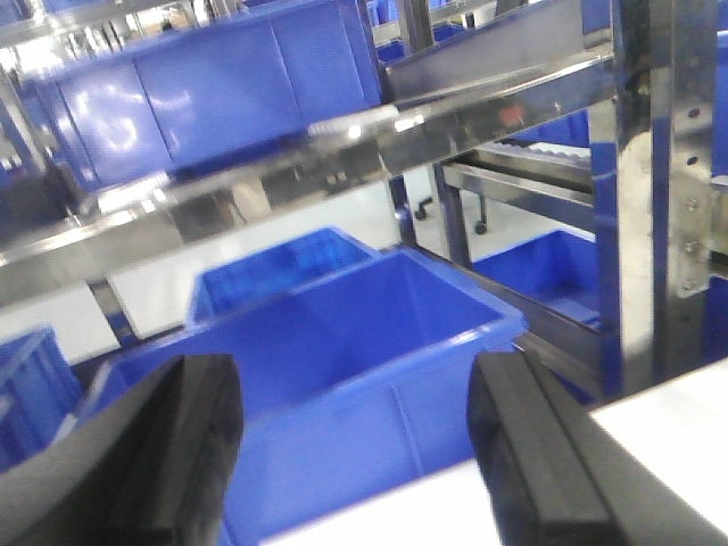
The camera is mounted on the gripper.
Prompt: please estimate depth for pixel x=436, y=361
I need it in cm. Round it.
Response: Roughly 53 centimeters

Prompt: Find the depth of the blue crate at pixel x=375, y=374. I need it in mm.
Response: Roughly 521 millimeters

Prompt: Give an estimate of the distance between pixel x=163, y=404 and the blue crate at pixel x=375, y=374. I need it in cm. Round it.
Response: Roughly 43 centimeters

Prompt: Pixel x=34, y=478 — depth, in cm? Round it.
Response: Roughly 8 centimeters

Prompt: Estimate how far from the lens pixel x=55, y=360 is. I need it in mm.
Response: Roughly 1086 millimeters

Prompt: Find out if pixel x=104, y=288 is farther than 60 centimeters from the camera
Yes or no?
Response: Yes

